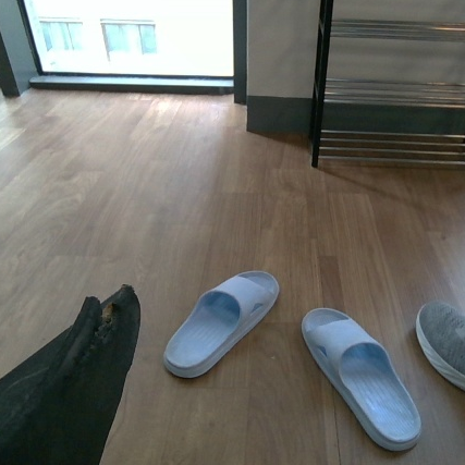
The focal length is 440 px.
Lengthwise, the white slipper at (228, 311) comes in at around 23.8cm.
